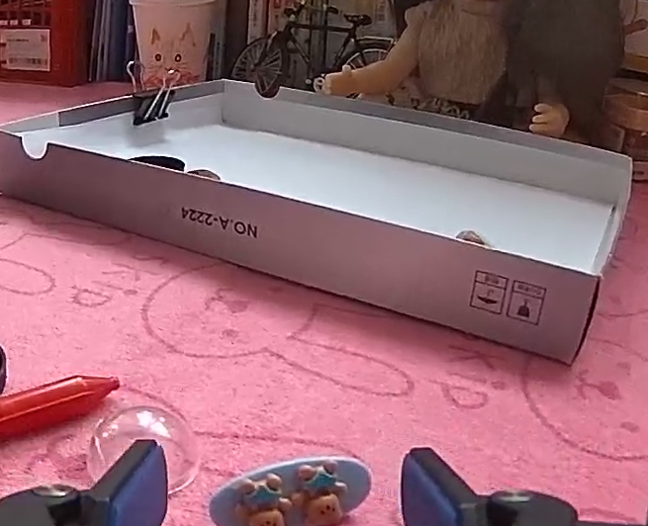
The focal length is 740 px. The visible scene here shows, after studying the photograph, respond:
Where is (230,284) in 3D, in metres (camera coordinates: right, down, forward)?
(-0.038, 0.008, 0.295)

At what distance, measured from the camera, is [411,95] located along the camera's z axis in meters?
0.567

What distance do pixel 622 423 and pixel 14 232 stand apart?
271 mm

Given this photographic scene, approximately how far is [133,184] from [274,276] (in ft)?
0.253

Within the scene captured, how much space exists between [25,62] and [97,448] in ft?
2.087

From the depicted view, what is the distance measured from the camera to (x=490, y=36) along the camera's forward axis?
0.510 m

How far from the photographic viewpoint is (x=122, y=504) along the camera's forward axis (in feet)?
0.347

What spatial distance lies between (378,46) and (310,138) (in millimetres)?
161

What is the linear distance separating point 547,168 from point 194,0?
0.335 metres

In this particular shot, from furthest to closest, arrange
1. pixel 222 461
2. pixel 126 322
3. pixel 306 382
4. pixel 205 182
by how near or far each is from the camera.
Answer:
pixel 205 182 → pixel 126 322 → pixel 306 382 → pixel 222 461

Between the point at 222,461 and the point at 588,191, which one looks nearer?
the point at 222,461

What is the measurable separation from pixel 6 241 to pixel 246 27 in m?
0.432

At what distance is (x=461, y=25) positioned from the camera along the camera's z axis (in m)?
0.523

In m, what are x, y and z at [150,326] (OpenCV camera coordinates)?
(-0.061, 0.022, 0.256)

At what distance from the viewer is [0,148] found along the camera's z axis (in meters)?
0.354

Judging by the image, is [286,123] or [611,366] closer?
[611,366]

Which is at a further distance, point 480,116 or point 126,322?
point 480,116

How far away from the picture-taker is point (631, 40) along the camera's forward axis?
1.810 ft

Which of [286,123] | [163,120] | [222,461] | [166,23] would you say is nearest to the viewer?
[222,461]

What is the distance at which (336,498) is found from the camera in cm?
17.0

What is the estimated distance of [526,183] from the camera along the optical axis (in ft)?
1.528

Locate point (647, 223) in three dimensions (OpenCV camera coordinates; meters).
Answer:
(0.205, -0.025, 0.435)

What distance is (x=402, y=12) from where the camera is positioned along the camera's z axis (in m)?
0.579
